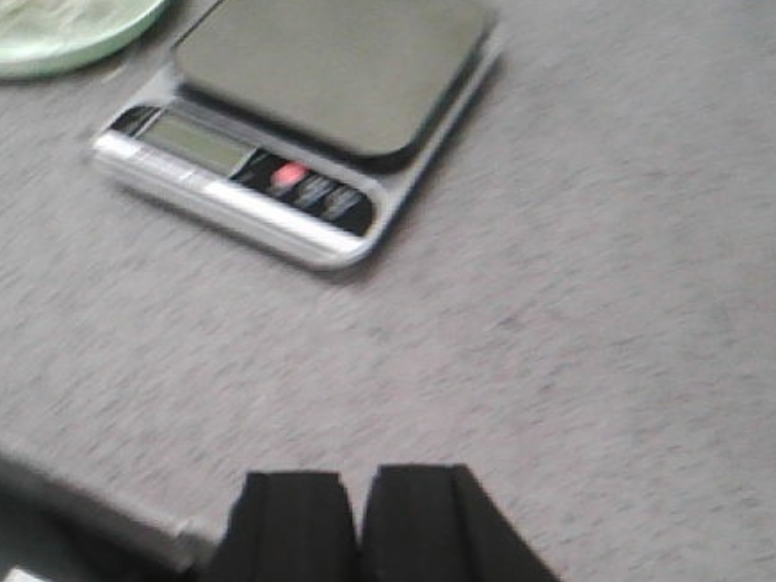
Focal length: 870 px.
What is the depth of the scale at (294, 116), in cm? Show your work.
Physical span ≈ 14.2 cm
Edge pixels: (196, 25), (423, 171)
Span in the image = √((423 − 196)² + (171 − 25)²) = 270 px
Depth = focal length × physical span / span in the image = 870 × 14.2 / 270 = 45.8 cm
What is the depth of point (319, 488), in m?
0.106
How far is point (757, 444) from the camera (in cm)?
37.2
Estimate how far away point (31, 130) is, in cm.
45.2
